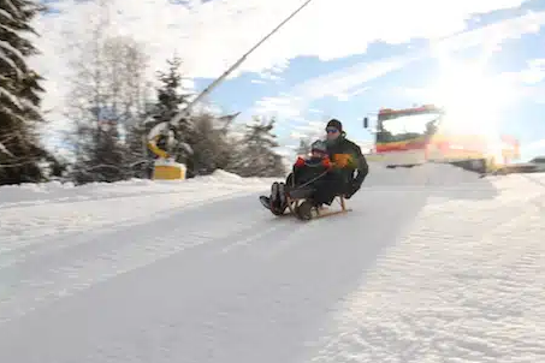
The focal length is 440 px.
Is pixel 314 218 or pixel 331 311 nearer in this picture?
pixel 331 311

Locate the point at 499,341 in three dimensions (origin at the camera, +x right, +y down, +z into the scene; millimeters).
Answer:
(1189, 837, 2361)

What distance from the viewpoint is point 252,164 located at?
34208 millimetres

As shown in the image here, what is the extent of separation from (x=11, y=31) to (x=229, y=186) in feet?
26.8

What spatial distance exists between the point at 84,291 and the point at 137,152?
21.9 m

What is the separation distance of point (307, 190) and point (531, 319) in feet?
12.5

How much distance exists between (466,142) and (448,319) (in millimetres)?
11318

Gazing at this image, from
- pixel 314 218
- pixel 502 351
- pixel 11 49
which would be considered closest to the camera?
pixel 502 351

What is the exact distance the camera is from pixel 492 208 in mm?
6009

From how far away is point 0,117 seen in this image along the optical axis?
1164cm

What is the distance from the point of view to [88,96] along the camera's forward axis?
2384 centimetres

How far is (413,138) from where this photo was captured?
13403mm

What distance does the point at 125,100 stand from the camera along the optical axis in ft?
80.8

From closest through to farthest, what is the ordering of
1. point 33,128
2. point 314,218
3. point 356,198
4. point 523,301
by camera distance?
point 523,301
point 314,218
point 356,198
point 33,128

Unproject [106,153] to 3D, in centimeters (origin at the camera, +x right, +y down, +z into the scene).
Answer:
(-890, -153, 2349)

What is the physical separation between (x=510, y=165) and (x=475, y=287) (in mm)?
15156

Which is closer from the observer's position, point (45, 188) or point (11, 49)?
point (45, 188)

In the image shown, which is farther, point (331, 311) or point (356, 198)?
point (356, 198)

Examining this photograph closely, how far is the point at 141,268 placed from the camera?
4135 millimetres

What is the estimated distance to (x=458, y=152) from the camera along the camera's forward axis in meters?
12.6

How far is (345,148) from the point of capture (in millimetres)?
6819

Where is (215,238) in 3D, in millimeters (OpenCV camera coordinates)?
(-659, 659, 5158)

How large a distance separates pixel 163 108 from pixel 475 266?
2215cm
